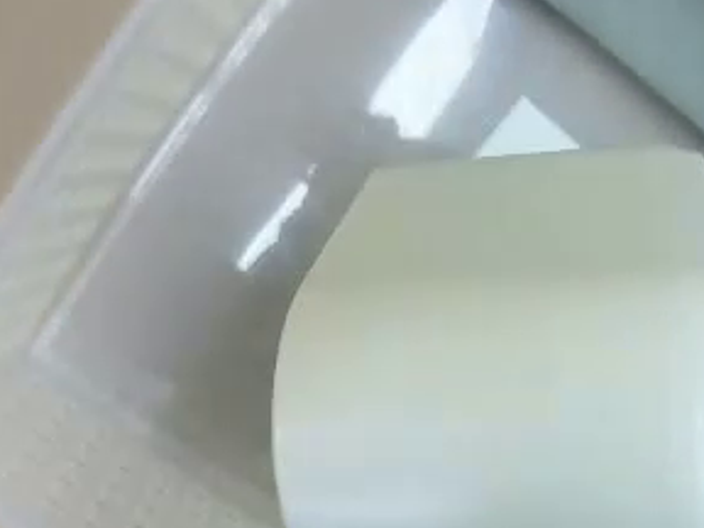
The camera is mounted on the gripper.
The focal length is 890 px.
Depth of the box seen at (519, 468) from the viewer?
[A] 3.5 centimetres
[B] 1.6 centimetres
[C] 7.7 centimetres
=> [C] 7.7 centimetres
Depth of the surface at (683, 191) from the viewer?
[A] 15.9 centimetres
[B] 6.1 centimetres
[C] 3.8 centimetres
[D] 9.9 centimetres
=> [D] 9.9 centimetres
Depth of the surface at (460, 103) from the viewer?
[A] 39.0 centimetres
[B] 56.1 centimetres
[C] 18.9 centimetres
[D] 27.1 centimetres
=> [D] 27.1 centimetres
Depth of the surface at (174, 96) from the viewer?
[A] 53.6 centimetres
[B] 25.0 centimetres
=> [B] 25.0 centimetres
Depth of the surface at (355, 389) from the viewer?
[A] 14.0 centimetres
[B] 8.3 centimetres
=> [B] 8.3 centimetres
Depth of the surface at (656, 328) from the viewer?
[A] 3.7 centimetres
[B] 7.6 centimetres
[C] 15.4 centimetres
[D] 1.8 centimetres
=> [B] 7.6 centimetres
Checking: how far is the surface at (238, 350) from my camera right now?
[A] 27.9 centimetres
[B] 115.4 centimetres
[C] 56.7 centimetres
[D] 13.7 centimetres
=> [A] 27.9 centimetres
